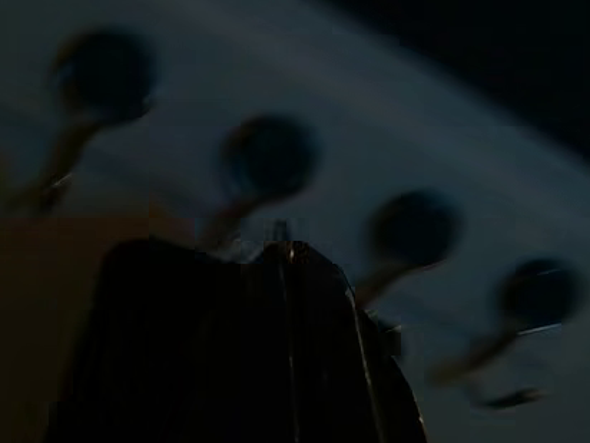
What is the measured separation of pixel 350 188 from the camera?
0.487 feet

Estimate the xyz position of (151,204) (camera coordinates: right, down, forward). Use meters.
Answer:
(-0.033, -0.004, 0.134)

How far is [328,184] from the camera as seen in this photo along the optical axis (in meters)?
0.15

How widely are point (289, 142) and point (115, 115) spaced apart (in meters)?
0.04

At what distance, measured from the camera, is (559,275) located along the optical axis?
0.17 metres

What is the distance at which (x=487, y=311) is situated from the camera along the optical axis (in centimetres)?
16.6

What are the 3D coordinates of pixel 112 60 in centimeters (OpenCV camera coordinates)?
(-4.0, -3.6, 12.6)

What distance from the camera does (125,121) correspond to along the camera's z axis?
0.13m

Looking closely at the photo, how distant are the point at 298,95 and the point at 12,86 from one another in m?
0.07

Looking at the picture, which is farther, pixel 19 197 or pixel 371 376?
pixel 19 197

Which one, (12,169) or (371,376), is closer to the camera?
(371,376)

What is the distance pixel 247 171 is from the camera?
0.461 feet

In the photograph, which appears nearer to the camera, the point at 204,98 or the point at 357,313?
the point at 357,313

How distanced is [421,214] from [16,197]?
9.9 cm

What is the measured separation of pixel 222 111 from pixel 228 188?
0.02 metres

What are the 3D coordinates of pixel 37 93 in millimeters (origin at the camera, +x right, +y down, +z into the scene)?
(-56, -28, 123)

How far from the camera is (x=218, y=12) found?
13.0 cm

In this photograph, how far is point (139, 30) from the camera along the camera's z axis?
0.13 m

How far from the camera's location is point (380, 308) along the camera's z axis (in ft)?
0.52

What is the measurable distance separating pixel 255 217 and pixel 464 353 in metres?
0.07
